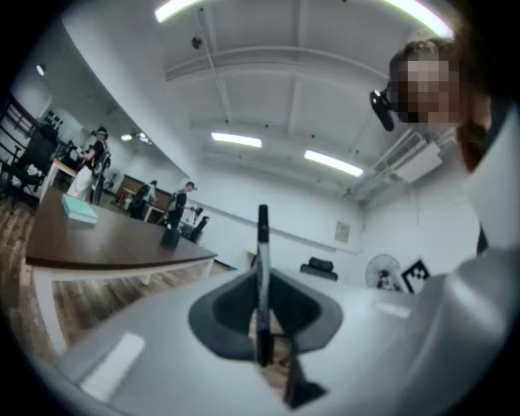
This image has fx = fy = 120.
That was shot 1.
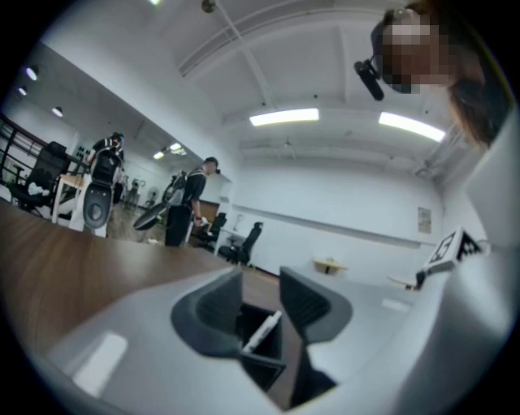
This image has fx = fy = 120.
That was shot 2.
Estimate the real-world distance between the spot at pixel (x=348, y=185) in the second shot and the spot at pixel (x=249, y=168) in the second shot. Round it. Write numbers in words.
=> Nine feet.
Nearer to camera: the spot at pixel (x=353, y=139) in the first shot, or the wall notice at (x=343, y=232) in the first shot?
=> The spot at pixel (x=353, y=139) in the first shot.
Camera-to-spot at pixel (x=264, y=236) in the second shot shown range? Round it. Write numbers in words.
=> Ten feet.
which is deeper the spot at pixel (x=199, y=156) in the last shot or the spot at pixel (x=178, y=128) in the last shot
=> The spot at pixel (x=199, y=156) in the last shot.
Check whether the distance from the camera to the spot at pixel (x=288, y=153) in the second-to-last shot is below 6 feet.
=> No.
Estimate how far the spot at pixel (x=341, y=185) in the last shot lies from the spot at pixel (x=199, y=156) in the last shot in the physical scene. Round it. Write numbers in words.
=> Eleven feet.
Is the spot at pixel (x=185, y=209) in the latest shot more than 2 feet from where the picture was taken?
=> Yes.
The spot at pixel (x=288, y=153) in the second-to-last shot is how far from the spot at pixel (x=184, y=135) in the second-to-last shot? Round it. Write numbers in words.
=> Ten feet.
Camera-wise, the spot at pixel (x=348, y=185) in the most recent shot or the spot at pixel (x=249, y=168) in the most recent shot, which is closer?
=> The spot at pixel (x=348, y=185) in the most recent shot.
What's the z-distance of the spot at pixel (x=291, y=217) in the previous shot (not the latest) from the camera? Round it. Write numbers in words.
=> Eleven feet.
